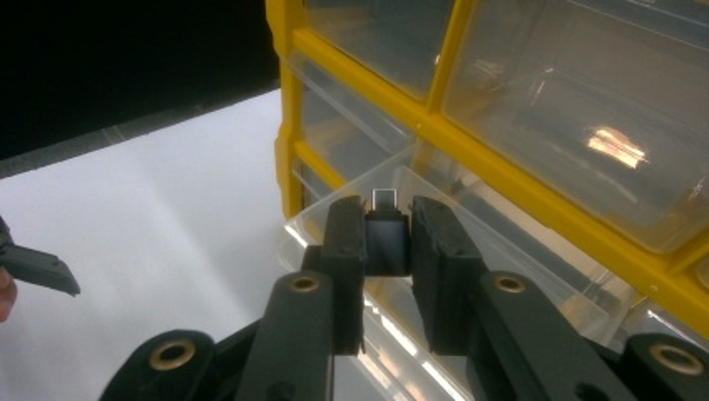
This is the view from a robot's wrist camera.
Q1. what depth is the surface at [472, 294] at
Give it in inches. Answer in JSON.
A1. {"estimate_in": 3}

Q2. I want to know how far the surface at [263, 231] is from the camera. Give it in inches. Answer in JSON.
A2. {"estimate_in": 15}

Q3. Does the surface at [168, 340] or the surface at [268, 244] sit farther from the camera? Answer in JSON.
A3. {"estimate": "surface at [268, 244]"}

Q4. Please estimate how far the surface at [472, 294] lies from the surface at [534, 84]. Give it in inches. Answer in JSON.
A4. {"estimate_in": 5}

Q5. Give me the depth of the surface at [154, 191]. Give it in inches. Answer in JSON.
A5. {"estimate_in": 16}

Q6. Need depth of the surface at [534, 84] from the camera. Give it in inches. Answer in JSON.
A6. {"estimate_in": 6}

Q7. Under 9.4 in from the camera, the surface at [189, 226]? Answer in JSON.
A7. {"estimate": false}

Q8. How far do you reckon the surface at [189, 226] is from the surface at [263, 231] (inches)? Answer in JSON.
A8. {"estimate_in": 3}

